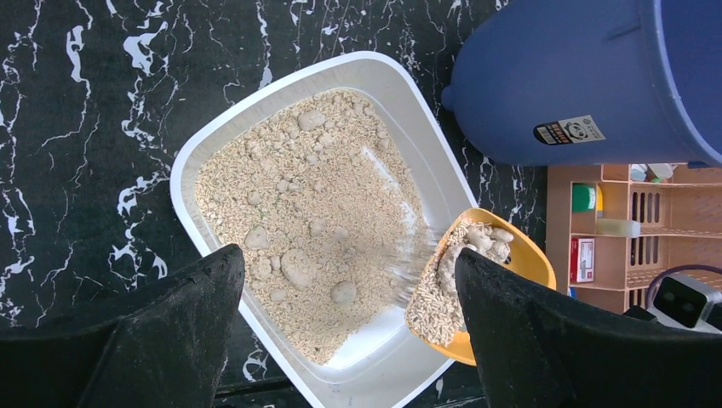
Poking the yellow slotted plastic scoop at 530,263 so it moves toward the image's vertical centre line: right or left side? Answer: right
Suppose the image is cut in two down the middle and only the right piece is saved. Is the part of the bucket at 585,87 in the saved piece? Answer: yes
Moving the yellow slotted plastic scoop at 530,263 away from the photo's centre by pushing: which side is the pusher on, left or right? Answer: left
